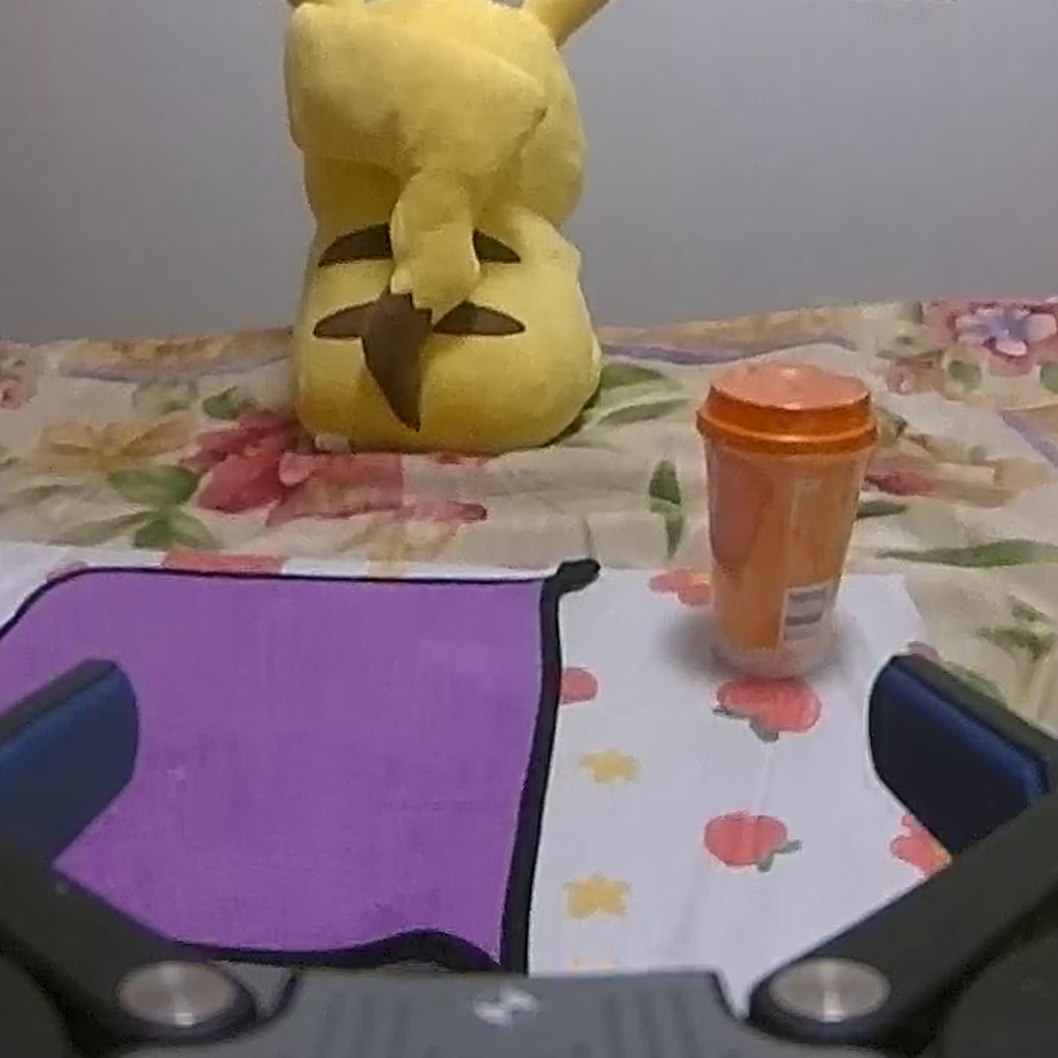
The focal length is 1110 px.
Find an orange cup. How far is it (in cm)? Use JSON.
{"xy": [790, 435], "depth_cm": 46.1}
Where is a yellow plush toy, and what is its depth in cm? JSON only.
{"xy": [432, 111], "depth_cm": 75.6}
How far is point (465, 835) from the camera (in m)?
0.398
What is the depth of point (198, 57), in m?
1.782
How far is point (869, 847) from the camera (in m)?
0.379
